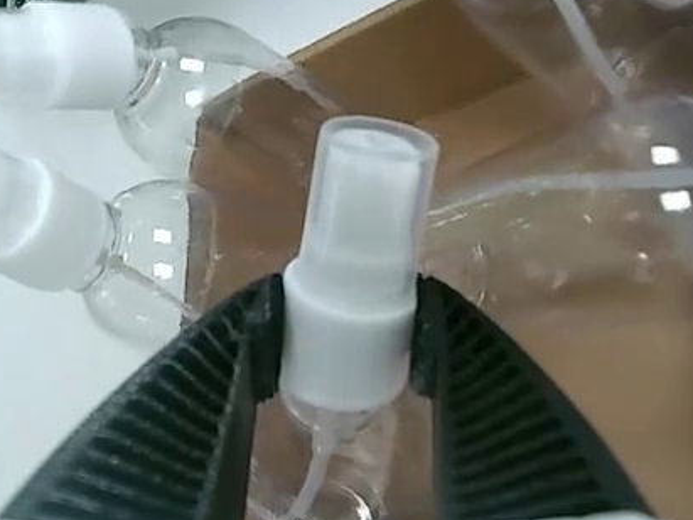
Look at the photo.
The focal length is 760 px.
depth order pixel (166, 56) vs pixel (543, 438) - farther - pixel (166, 56)
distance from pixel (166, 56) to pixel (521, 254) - 4 inches
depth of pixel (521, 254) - 8 inches
